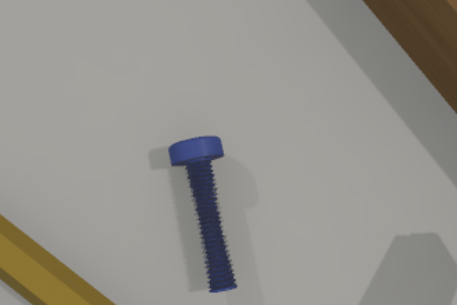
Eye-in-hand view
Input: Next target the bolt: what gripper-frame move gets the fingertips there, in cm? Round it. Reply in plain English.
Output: About 1 centimetre to the right, 0 centimetres up and 1 centimetre forward.
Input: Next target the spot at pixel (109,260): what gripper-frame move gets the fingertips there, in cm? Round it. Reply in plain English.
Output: About 1 centimetre to the left, 1 centimetre down and 1 centimetre forward.
